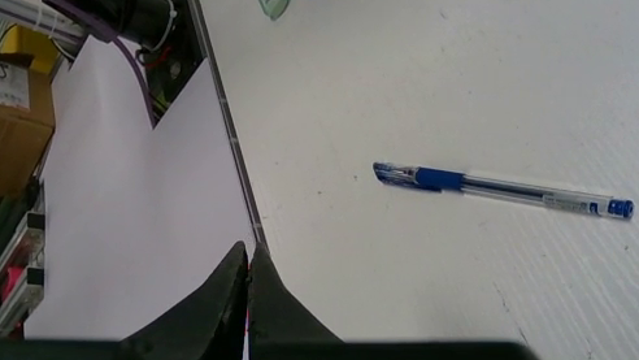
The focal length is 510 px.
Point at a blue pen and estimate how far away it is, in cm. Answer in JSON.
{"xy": [424, 178], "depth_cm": 30.9}
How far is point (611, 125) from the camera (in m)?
0.241
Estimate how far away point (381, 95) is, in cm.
35.6
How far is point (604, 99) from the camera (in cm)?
24.6
